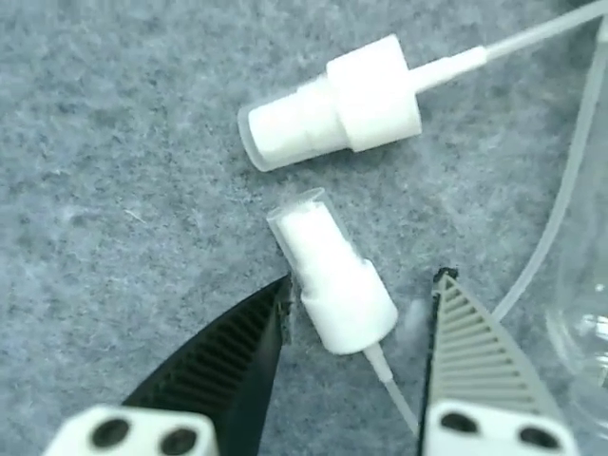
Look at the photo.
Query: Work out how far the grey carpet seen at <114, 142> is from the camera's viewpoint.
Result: 11.9 centimetres
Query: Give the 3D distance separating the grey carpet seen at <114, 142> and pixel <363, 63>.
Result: 7.1 centimetres
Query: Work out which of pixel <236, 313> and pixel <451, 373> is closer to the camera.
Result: Pixel <451, 373>
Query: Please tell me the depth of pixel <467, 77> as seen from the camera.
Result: 11.0 centimetres
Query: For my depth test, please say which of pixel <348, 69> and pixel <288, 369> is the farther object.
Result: Pixel <288, 369>
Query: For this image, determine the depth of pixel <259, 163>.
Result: 11.2 centimetres
